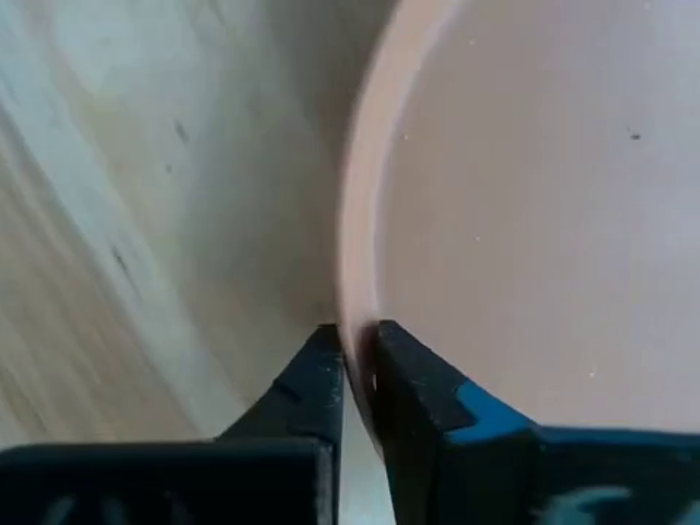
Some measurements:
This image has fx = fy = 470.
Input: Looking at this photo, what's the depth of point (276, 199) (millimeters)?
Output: 110 mm
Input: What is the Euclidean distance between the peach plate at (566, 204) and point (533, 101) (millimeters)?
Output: 26 mm
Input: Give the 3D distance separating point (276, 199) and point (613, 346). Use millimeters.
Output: 94 mm
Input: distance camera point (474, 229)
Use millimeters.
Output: 116 mm
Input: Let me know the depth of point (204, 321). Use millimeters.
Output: 114 mm
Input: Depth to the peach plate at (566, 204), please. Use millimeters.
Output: 119 mm
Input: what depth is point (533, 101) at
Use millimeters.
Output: 113 mm
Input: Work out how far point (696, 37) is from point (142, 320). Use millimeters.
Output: 146 mm
